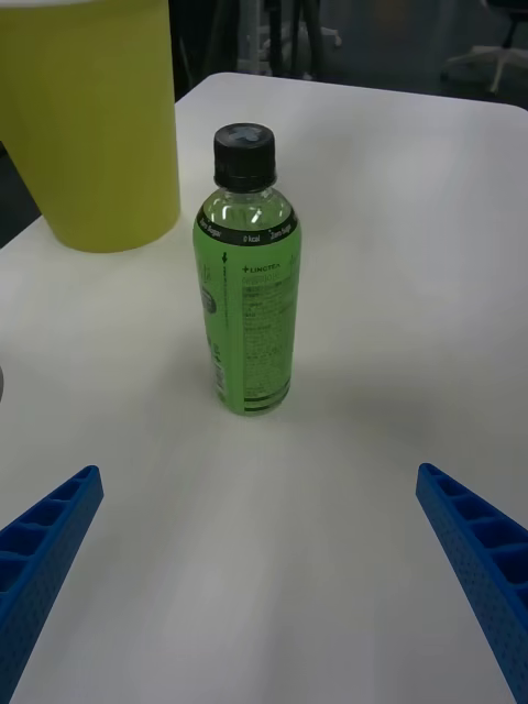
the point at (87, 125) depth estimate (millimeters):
376
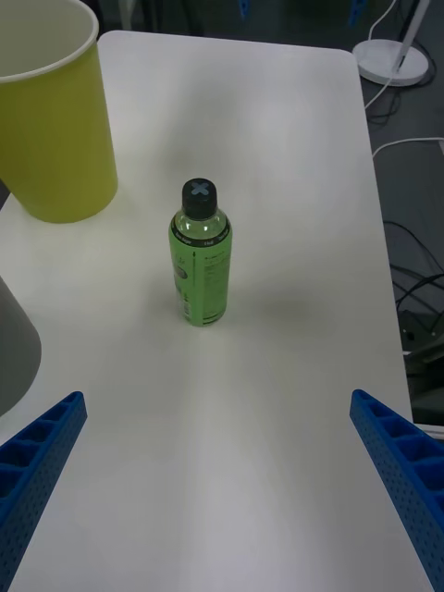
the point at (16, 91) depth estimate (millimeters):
363
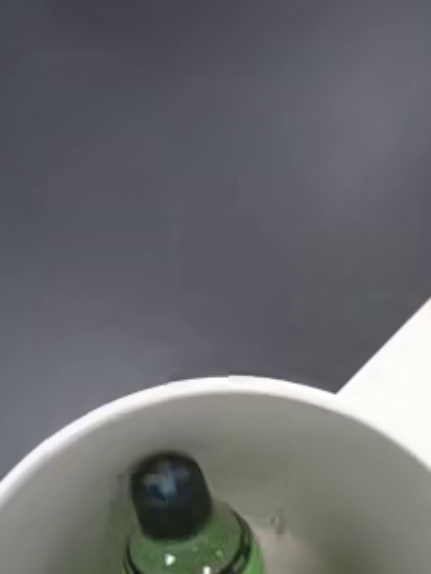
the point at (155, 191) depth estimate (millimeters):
1417
